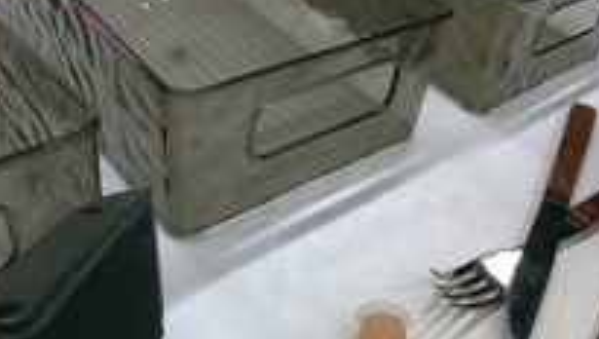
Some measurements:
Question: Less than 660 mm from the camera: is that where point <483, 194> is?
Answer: yes

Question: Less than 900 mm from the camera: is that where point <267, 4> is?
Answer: yes

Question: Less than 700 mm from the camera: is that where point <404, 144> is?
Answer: yes

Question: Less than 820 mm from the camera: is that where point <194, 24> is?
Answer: yes

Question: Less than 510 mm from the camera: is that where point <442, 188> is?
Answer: yes

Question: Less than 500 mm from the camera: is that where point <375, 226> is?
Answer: yes

